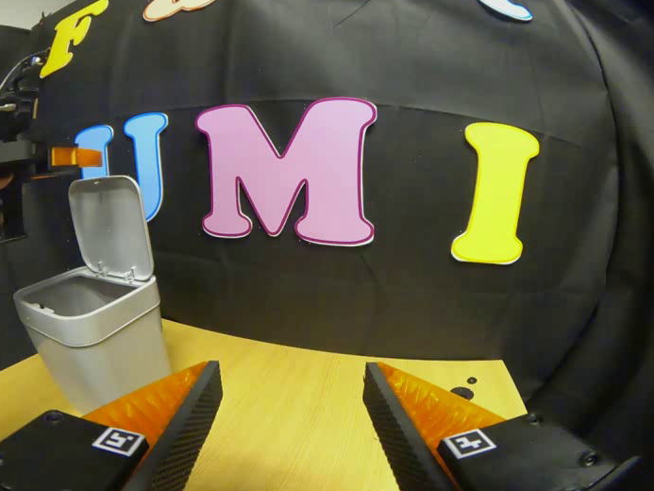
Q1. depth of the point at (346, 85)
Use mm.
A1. 498 mm

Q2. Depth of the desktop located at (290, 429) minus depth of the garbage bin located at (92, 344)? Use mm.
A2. 167 mm

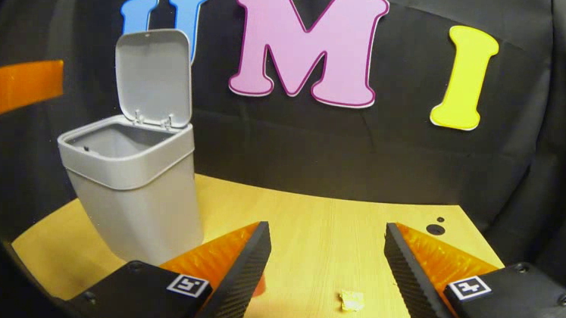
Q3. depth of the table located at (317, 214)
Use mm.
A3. 655 mm

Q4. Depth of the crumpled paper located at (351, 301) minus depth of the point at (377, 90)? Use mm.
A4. -147 mm

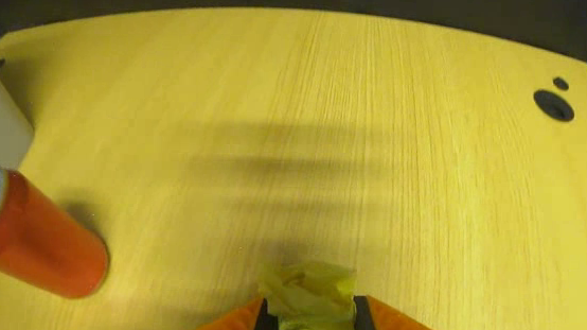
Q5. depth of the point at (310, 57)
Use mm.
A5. 295 mm

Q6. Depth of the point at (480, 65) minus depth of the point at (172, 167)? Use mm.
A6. 61 mm

